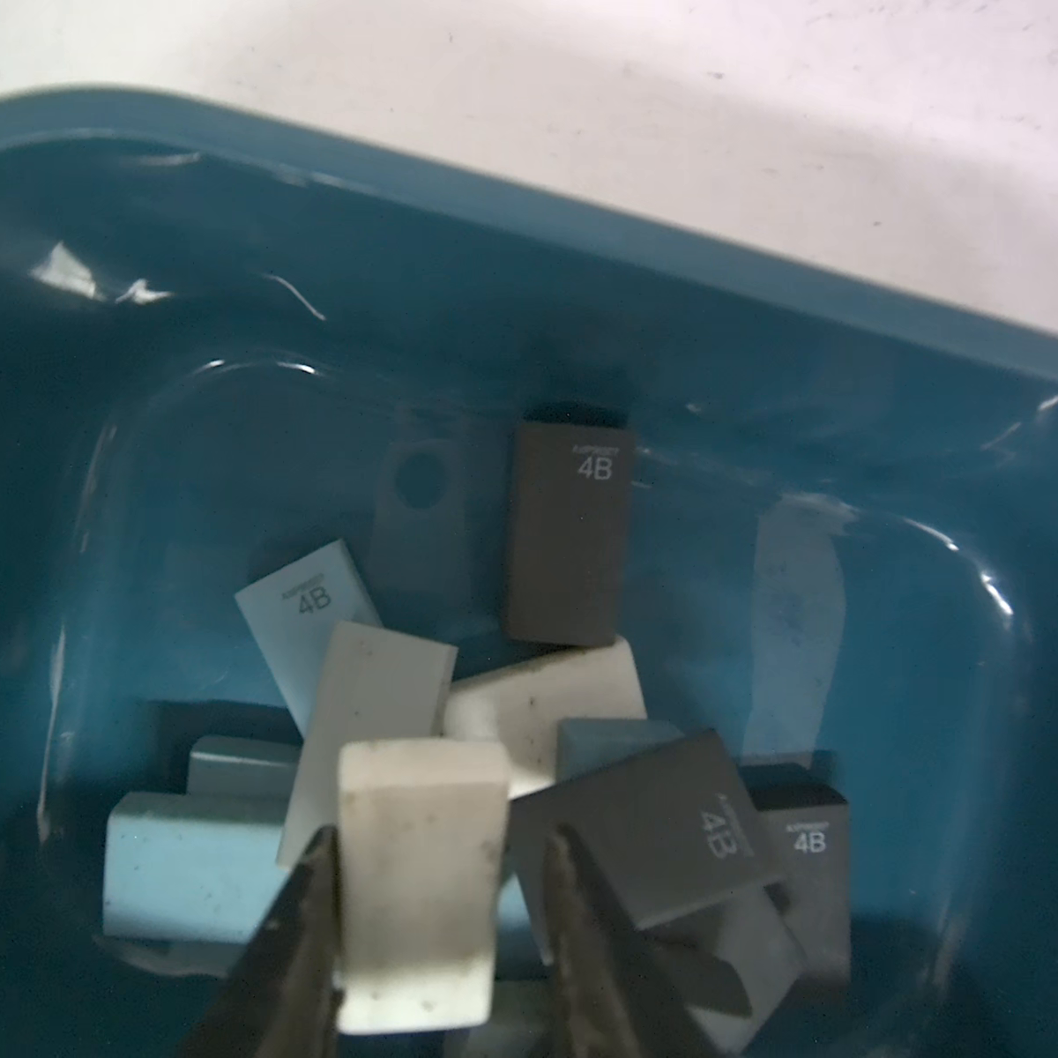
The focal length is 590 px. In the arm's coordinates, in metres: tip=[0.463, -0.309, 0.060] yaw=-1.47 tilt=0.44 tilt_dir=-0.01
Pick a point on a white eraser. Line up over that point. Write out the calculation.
White eraser: at (416, 915)
Spot straight below the gripper: (449, 857)
Offset right in the image: about -0.005 m
Offset up in the image: about 0.000 m
Image right, in the arm's axes = (cos(yaw), sin(yaw)) = (cos(-1.47), sin(-1.47)) = (0.101, -0.995)
Image up, in the arm's axes = (-sin(yaw), cos(yaw)) = (0.995, 0.101)
Move = offset right * image right + offset up * image up = -0.005 * (0.101, -0.995) + 0.000 * (0.995, 0.101) = (-0.001, 0.005) m
Target = tip + move = (0.463, -0.309) + (-0.001, 0.005) = (0.462, -0.304) m
Distance to move = sqrt((-0.001)^2 + 0.005^2) = 0.005 m
Lined up before moving (within 0.02 m)? 0.005 < 0.02, so yes
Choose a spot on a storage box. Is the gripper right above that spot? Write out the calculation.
Storage box: at (711, 265)
Spot straight below the gripper: (449, 857)
Offset right in the image: about 0.031 m
Offset up in the image: about 0.079 m
Image right, in the arm's axes = (cos(yaw), sin(yaw)) = (cos(-1.47), sin(-1.47)) = (0.101, -0.995)
Image up, in the arm's axes = (-sin(yaw), cos(yaw)) = (0.995, 0.101)
Move = offset right * image right + offset up * image up = 0.031 * (0.101, -0.995) + 0.079 * (0.995, 0.101) = (0.082, -0.023) m
Target = tip + move = (0.463, -0.309) + (0.082, -0.023) = (0.545, -0.332) m
Distance to move = sqrt(0.082^2 + (-0.023)^2) = 0.085 m
Lined up (within 0.02 m)? 0.085 >= 0.02, so no
